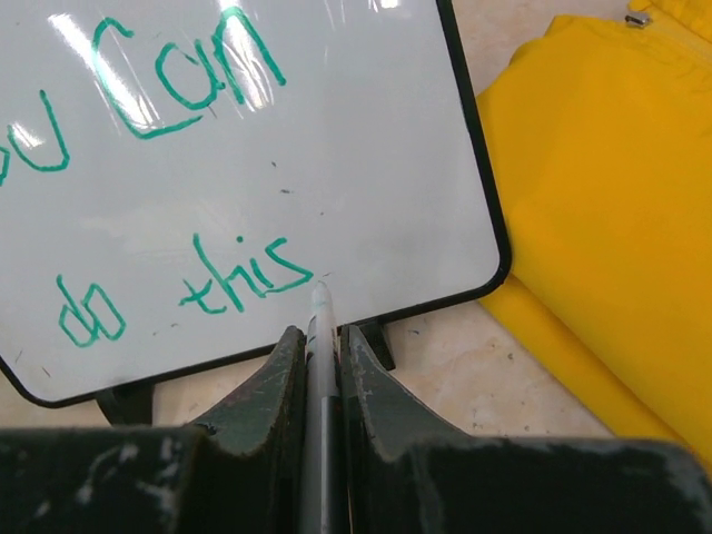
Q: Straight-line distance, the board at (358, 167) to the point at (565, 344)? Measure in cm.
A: 13.3 centimetres.
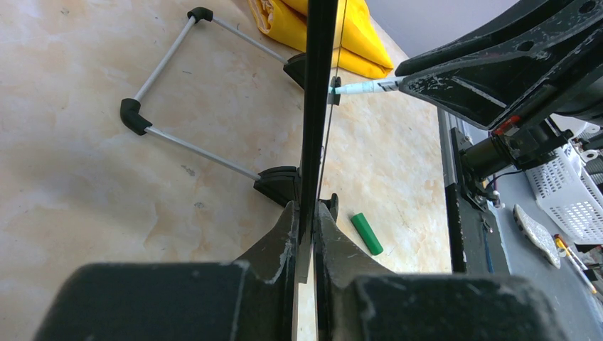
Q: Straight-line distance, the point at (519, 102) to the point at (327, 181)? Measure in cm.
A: 16.6 centimetres.
